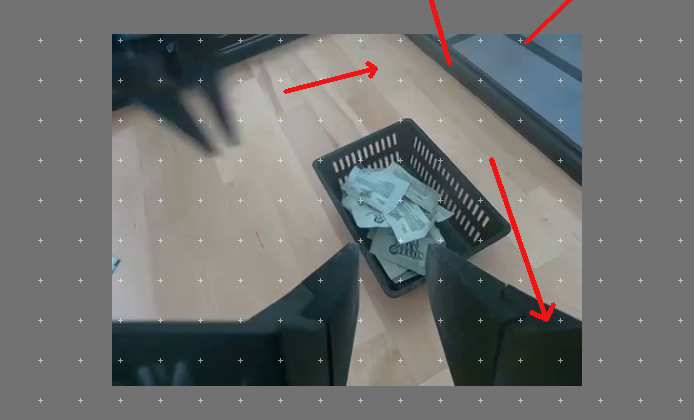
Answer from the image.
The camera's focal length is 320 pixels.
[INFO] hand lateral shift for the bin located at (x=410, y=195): 0.032 m to the right.
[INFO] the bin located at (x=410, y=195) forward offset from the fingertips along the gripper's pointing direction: 0.192 m.
